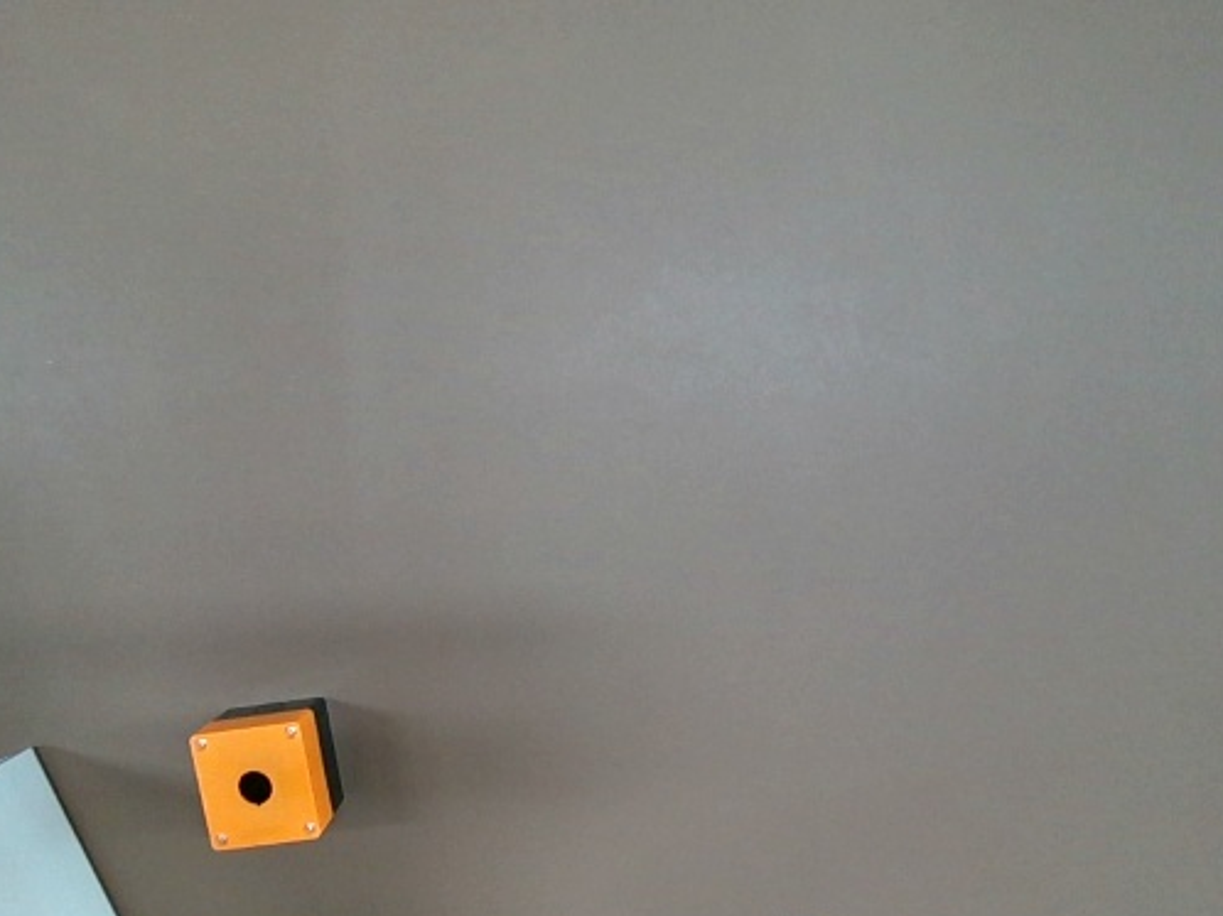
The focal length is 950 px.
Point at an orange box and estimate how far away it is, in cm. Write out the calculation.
Location: (268, 779)
Edge pixels: (200, 786), (335, 764)
Size in pixels = √((335 − 200)² + (786 − 764)²) = 137 px
Actual size ≈ 8.5 cm
Distance = focal length × actual size / size in pixels = 950 × 8.5 / 137 = 58.9 cm
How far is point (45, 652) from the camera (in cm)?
64.4
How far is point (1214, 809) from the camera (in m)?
0.639
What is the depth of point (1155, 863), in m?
0.646
